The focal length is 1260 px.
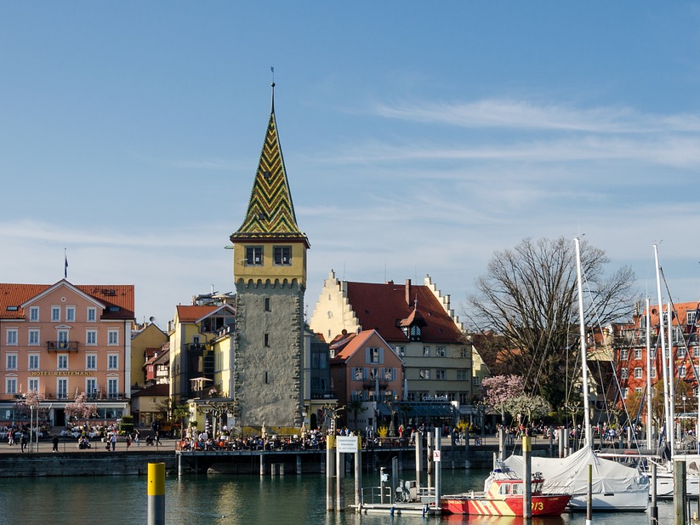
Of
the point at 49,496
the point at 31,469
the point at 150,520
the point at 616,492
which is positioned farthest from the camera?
the point at 31,469

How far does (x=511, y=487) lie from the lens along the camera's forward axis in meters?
48.4

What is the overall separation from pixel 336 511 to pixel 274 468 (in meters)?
23.1

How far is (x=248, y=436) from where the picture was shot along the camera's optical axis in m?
79.4

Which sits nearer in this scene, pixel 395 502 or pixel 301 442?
pixel 395 502

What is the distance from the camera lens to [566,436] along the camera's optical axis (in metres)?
73.9

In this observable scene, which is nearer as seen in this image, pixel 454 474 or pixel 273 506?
pixel 273 506

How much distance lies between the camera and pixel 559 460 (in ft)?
168

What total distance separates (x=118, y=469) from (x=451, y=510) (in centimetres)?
2897

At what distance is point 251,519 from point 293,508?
4.39 metres

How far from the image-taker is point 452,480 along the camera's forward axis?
6872 centimetres

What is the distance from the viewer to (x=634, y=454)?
2390 inches

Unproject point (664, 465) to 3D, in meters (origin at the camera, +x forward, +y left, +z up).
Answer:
(54.12, -13.64, -8.82)

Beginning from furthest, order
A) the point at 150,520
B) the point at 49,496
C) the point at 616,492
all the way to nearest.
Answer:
1. the point at 49,496
2. the point at 616,492
3. the point at 150,520

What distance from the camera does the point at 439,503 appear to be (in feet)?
160

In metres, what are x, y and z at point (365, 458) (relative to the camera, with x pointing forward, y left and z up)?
(77.17, -0.94, -11.99)

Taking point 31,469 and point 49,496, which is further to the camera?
point 31,469

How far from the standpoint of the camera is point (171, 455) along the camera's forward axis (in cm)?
7478

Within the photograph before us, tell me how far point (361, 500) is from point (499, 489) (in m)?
5.82

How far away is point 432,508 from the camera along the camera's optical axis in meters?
48.6

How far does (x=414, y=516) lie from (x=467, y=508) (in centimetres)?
211

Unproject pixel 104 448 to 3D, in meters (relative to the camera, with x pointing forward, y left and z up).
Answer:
(76.02, 14.69, -11.16)

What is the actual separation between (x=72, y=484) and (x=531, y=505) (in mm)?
29373
